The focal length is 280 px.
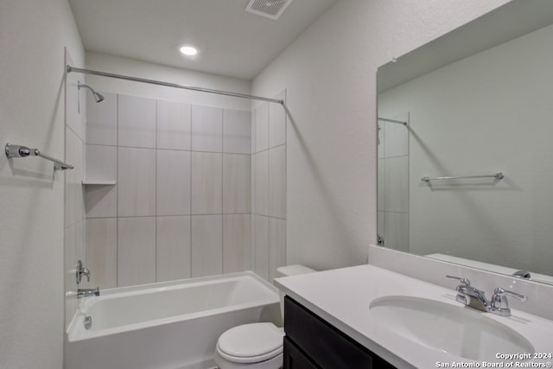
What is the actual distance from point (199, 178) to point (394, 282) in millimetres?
2132

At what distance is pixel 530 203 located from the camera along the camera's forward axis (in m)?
0.88

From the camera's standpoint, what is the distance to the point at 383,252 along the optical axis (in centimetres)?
136

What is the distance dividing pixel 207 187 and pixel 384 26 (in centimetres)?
208

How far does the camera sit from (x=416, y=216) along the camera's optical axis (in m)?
1.27

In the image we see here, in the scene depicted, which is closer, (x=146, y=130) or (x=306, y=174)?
(x=306, y=174)

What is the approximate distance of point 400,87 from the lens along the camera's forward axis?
1319 mm

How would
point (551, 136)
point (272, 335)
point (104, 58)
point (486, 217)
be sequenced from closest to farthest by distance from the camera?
point (551, 136) < point (486, 217) < point (272, 335) < point (104, 58)

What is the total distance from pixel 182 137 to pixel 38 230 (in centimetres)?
165

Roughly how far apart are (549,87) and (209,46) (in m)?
2.20

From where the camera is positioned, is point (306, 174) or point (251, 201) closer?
point (306, 174)

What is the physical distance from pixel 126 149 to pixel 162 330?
5.19 ft

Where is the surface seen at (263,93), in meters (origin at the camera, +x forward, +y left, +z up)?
(2.79, 0.14, 0.92)

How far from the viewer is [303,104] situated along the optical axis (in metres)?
2.09

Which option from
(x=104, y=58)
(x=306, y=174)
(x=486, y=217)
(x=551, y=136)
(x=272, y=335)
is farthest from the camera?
(x=104, y=58)

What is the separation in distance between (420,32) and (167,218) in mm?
2437

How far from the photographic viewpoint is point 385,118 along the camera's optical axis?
1.40 m

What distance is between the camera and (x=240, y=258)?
2980mm

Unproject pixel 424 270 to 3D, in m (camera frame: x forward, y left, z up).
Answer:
(1.15, -0.62, -0.36)

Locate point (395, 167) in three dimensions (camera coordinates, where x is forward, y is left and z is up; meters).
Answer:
(1.36, -0.59, 0.09)

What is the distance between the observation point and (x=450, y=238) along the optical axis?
43.7 inches

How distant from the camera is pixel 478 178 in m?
1.02

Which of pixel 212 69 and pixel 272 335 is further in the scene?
pixel 212 69
